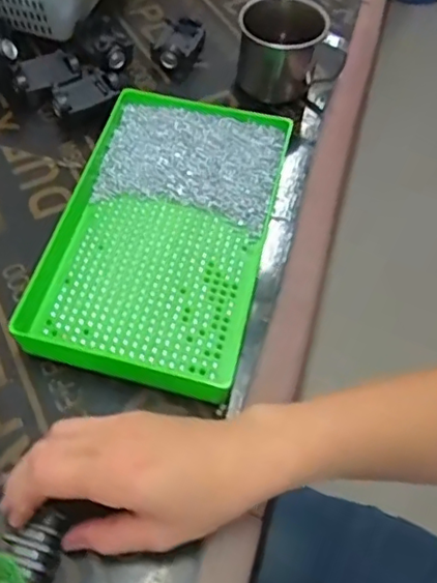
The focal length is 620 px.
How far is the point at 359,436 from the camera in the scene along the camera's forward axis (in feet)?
1.176

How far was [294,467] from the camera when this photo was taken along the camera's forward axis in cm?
34.6

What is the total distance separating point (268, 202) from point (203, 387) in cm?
16.7

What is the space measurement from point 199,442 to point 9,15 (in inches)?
18.44

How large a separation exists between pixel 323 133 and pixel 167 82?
0.158 m

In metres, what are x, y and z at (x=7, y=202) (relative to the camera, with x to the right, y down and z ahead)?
(-0.175, -0.074, 0.494)

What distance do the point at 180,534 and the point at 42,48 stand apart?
19.17 inches

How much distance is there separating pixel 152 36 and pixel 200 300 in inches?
13.04

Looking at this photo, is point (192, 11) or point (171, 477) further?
point (192, 11)

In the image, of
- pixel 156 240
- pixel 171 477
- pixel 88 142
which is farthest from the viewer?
pixel 88 142

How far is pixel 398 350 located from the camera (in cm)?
198.8

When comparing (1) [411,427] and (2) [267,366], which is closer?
(1) [411,427]

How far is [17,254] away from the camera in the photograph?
1.530 feet

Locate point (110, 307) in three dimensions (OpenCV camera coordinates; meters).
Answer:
(-0.077, 0.011, 0.436)

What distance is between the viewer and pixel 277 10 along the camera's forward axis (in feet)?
1.779

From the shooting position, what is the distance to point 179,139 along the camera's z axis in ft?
1.643

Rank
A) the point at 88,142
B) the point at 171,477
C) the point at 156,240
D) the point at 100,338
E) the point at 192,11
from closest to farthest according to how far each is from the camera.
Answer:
the point at 171,477
the point at 100,338
the point at 156,240
the point at 88,142
the point at 192,11

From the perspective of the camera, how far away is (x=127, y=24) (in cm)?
62.3

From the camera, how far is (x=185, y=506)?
1.067ft

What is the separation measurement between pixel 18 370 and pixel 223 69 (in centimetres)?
36.5

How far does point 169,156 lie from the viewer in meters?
0.492

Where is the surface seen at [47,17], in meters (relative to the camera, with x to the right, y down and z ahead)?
(-0.166, -0.266, 0.565)

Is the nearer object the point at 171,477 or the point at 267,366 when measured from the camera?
the point at 171,477
